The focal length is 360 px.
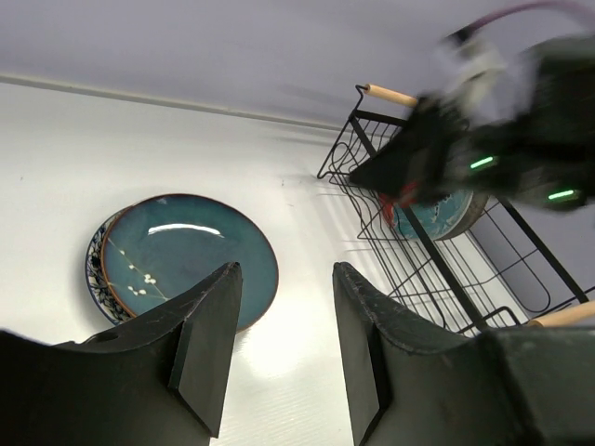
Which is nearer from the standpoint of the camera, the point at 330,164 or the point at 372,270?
the point at 372,270

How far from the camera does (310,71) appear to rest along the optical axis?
0.76 m

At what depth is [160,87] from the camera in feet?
2.15

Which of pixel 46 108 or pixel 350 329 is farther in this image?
pixel 46 108

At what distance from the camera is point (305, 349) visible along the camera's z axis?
0.47 meters

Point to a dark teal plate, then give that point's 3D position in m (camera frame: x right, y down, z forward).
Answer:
(181, 255), at (-0.148, 0.035, 0.454)

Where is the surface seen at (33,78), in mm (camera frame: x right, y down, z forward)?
(-413, -232, 557)

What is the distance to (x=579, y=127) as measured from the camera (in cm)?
23.1

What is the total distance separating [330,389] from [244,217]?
0.25 meters

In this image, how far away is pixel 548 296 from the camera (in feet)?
2.50

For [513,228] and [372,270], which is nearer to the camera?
[372,270]

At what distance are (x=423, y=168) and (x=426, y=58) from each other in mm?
662

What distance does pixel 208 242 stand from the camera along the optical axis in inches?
19.01

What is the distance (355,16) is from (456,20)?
0.26 metres

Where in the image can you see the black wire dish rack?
(423, 251)

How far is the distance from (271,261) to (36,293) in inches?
10.11

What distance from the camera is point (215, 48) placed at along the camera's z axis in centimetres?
63.9

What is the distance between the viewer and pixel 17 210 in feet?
1.34

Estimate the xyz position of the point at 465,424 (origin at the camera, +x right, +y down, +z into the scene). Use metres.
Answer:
(0.019, 0.022, 0.041)
